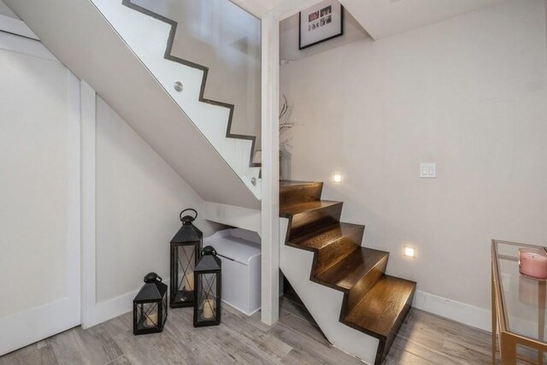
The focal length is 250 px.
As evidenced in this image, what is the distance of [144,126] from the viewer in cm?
184

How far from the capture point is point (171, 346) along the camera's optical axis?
64.0 inches

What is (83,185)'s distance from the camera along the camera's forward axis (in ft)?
5.82

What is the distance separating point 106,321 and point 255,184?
1488 millimetres

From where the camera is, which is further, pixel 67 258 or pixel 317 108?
pixel 317 108

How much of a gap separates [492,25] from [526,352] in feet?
7.00

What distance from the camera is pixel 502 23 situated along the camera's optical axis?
1681mm

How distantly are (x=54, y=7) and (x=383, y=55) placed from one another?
2.24 m

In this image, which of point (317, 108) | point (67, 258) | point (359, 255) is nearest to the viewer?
point (67, 258)

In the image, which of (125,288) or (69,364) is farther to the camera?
(125,288)

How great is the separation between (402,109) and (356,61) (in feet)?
2.11

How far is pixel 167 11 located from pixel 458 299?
276 centimetres

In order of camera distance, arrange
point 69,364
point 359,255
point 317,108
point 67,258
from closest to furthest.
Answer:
point 69,364
point 67,258
point 359,255
point 317,108

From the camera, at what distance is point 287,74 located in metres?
2.89

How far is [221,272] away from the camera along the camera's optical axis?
2.12 metres

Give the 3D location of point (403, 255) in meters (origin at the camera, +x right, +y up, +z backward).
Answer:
(1.10, -0.61, -2.14)

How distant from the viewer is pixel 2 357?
151cm

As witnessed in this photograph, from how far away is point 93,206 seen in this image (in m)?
1.81

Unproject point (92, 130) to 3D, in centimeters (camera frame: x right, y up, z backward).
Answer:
(-127, 37, -179)

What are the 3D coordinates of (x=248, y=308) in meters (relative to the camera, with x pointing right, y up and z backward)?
(-0.20, -0.99, -2.00)

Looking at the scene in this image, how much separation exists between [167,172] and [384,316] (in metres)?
1.97

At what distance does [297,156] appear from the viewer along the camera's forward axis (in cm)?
281

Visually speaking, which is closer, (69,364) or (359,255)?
(69,364)
